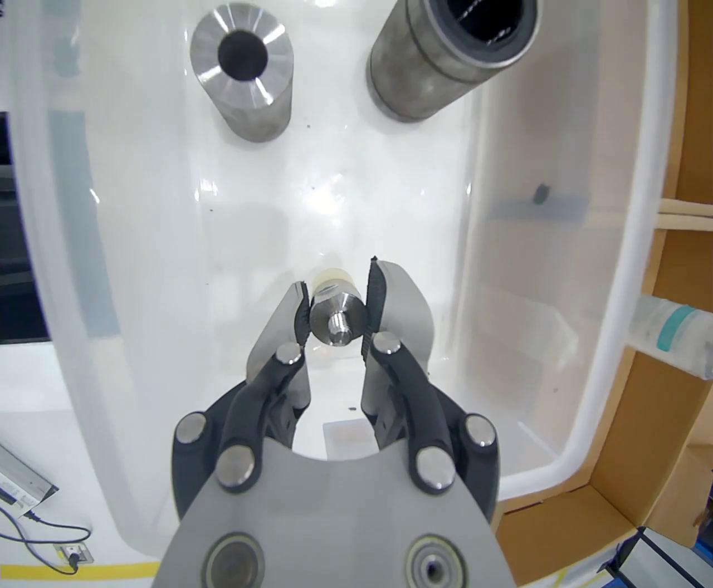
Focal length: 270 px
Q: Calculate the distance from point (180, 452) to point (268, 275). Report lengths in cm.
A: around 11.5 centimetres
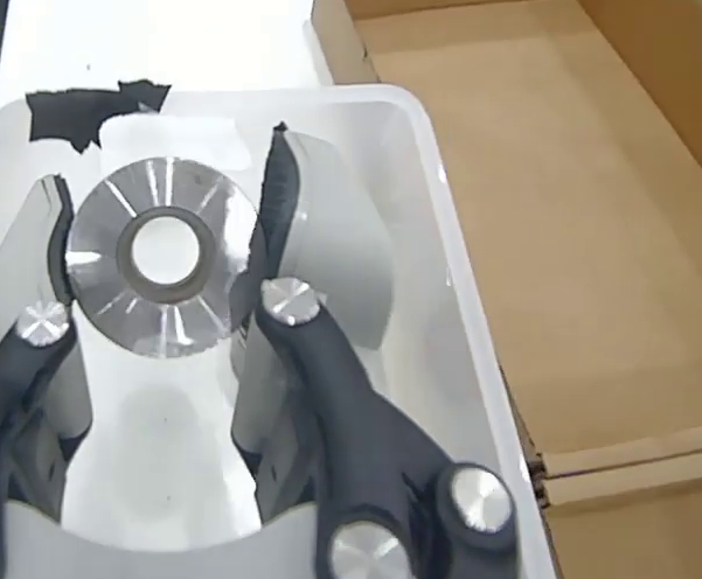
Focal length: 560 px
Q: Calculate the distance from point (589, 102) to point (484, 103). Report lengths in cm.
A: around 6.9 centimetres
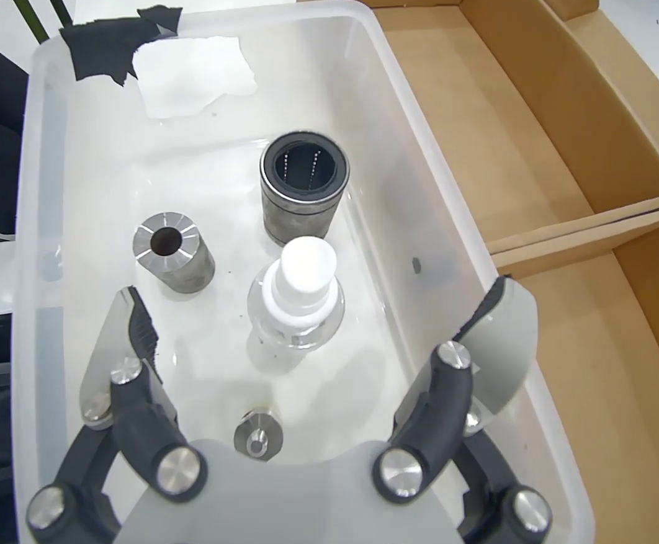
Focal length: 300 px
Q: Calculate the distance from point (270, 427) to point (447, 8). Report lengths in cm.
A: around 47.2 centimetres
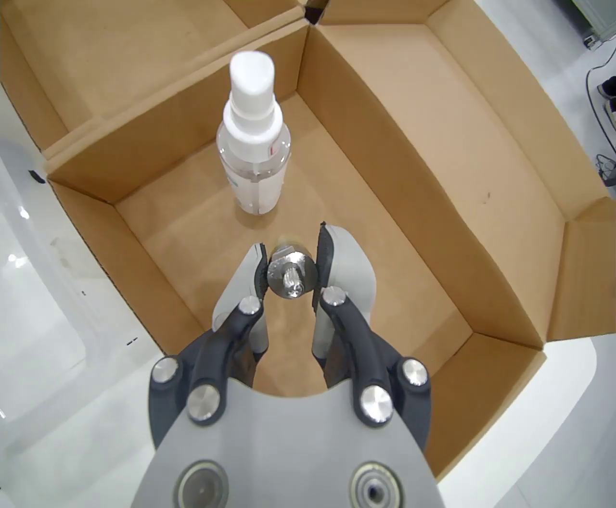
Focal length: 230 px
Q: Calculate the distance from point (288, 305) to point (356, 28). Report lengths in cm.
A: around 24.5 centimetres
